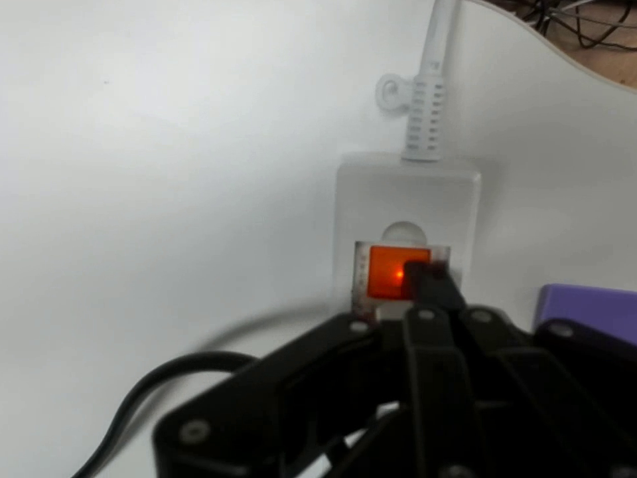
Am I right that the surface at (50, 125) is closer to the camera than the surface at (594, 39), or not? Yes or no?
yes
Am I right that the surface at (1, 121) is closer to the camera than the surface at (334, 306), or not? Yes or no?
no
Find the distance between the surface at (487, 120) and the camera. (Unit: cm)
19.0
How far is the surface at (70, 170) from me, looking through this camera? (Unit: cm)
21.0
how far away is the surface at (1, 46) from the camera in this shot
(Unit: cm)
19.8
